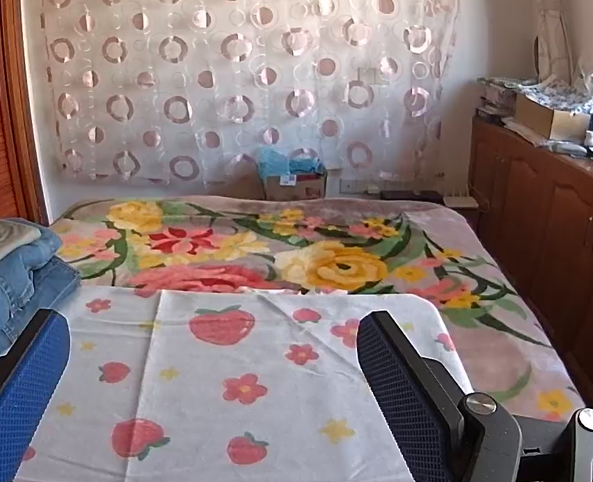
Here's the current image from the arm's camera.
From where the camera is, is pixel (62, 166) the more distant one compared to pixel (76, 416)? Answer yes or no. yes
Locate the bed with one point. (481, 285)
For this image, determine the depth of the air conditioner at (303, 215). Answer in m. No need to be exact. I don't see any air conditioner in this image.
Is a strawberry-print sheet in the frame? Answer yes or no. yes
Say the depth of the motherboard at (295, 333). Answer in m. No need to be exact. I can't find the motherboard in this picture.
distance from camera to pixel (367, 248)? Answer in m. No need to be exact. ~1.3 m
